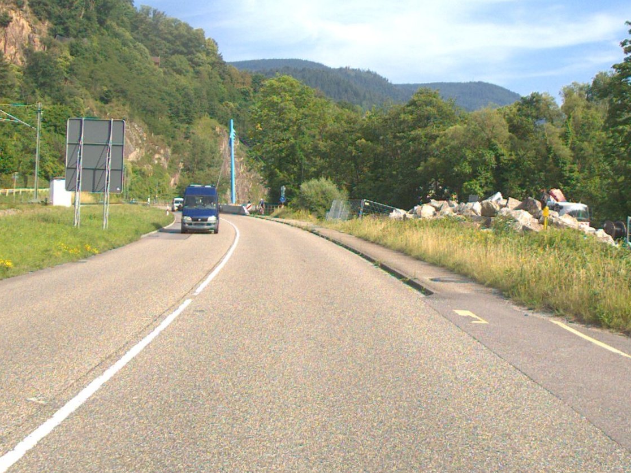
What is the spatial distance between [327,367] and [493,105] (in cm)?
6638

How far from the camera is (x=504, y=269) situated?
1768 cm

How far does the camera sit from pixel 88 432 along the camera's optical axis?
6384 mm

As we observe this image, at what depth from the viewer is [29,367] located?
887 cm

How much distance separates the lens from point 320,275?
21.0 metres

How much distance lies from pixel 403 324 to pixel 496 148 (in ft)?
206

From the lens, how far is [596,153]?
71.1 meters

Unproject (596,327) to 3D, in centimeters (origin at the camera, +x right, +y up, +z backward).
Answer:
(400, -123, -1297)

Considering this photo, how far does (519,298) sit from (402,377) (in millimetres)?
7511

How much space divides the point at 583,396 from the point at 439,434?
74.8 inches

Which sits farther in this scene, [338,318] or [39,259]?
[39,259]

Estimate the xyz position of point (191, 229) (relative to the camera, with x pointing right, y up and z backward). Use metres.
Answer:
(-6.63, 0.39, -49.06)

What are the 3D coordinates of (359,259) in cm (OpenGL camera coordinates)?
(130, -64, -2702)

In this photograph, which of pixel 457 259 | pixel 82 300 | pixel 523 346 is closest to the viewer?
pixel 523 346

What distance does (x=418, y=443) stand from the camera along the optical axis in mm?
6083

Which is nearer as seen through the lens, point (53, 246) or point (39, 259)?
point (39, 259)

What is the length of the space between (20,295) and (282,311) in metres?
5.12

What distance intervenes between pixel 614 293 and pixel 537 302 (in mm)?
1596

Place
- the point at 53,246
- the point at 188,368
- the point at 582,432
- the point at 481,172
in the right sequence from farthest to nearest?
1. the point at 481,172
2. the point at 53,246
3. the point at 188,368
4. the point at 582,432

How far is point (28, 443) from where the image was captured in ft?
19.7

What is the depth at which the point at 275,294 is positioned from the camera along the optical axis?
53.3 ft

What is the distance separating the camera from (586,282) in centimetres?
1387

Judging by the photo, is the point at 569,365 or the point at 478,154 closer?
the point at 569,365
